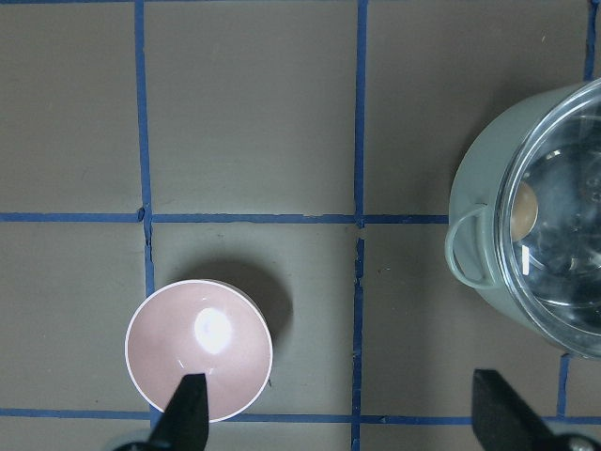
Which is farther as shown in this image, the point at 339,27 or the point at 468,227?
the point at 339,27

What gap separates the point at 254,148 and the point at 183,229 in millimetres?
122

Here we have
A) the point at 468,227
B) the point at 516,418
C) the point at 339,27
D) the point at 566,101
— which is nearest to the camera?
the point at 516,418

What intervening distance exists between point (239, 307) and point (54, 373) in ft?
0.79

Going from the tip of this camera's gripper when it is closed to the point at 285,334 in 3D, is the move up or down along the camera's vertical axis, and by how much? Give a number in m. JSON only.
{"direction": "down", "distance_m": 0.067}

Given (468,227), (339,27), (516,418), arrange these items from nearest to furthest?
(516,418) < (468,227) < (339,27)

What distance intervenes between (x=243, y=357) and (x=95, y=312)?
7.19 inches

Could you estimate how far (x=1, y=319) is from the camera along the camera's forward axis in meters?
0.51

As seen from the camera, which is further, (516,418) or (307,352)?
(307,352)

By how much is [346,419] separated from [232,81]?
409mm

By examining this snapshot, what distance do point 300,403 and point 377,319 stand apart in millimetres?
136

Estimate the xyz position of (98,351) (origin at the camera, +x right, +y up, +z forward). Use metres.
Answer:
(-0.241, -0.147, 0.513)

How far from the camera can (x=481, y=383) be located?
138mm

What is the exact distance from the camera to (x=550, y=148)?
43.2 centimetres

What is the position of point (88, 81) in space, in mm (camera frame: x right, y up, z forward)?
(-235, 160, 477)

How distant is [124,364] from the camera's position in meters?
0.51

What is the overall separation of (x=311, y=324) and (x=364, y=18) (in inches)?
13.47

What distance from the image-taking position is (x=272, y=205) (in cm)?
48.9

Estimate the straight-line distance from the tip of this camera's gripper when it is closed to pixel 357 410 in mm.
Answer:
390

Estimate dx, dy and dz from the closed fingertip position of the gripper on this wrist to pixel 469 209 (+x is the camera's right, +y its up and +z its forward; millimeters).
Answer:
(129, 73, 211)

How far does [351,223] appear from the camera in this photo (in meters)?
0.49

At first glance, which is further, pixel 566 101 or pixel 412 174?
pixel 412 174

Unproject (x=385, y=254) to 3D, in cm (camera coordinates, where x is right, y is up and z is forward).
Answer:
(9.3, -3.0, 49.2)

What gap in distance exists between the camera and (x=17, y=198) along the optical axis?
0.49 m

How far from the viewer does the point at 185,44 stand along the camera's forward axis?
0.47m

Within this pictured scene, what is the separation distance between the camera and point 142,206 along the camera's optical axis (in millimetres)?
492

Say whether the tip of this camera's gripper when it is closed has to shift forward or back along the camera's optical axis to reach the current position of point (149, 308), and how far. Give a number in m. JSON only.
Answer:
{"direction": "forward", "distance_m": 0.284}
